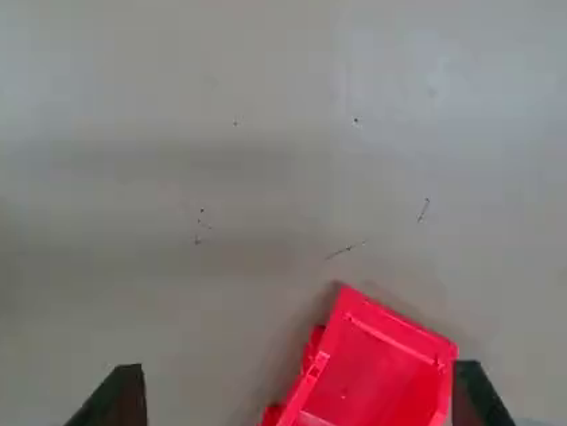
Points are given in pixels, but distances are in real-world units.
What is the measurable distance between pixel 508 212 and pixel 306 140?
0.187 meters

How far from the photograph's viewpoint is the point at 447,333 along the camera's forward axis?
467mm

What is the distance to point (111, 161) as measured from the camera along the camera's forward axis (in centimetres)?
46.8

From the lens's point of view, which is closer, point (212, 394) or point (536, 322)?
point (536, 322)

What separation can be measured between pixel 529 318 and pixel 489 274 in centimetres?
5.7

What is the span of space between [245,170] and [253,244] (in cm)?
6.6

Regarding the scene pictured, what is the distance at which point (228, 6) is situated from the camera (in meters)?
0.431

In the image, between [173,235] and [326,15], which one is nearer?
[326,15]

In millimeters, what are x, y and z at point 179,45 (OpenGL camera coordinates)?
(-87, 142, -442)

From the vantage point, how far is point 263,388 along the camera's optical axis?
19.53 inches

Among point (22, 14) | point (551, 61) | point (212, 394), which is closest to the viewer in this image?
point (551, 61)

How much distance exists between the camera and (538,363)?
46.3cm

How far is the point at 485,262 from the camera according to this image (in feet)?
1.478

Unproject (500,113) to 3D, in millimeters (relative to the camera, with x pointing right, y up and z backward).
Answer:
(184, 84, -424)

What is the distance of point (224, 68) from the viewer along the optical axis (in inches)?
17.39

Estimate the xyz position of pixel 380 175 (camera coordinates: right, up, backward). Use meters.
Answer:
(0.084, 0.032, -0.445)

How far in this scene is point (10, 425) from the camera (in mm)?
530

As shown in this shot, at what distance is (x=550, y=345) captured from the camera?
0.459 metres

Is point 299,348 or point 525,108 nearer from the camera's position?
point 525,108

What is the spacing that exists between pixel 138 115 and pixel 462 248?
0.306 metres

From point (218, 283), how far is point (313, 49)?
222 millimetres

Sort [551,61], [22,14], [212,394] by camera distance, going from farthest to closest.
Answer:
1. [212,394]
2. [22,14]
3. [551,61]

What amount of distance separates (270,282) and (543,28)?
0.320m
